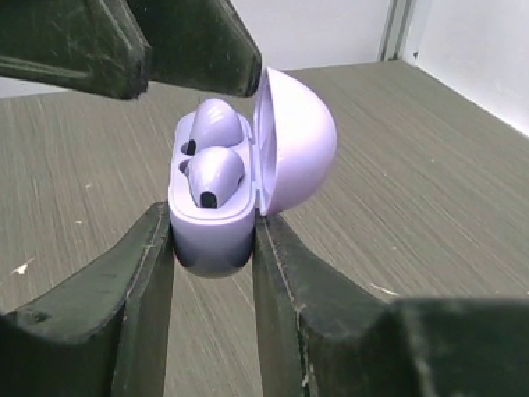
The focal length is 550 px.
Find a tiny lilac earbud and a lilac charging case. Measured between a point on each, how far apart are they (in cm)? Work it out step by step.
Tiny lilac earbud: at (215, 172), depth ≈ 12.5 cm
Lilac charging case: at (288, 149), depth ≈ 12.0 cm
Gap across the image ≈ 1.7 cm
Depth gap = 12.5 - 12.0 = 0.5 cm
Distance = sqrt(gap across the image^2 + depth gap^2) = sqrt(1.7^2 + 0.5^2) = 1.8 cm
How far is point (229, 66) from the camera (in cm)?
15.8
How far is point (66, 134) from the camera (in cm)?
62.1
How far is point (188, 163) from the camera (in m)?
0.13
